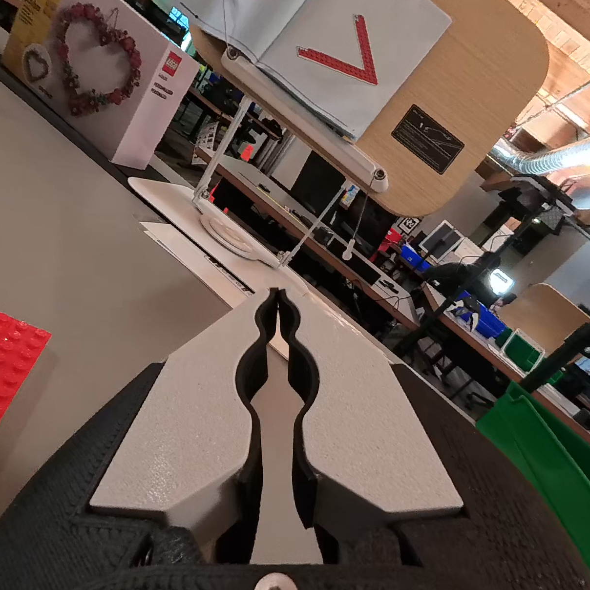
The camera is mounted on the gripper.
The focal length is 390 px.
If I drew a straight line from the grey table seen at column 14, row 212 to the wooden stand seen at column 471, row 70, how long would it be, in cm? I get 44.8 centimeters.
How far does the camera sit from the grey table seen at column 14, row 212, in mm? Maybe 254 millimeters.
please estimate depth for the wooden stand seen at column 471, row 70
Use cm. That's 44.1 centimeters.
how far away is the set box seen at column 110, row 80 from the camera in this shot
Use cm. Depth: 43.6 centimeters.
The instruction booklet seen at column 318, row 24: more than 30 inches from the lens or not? No
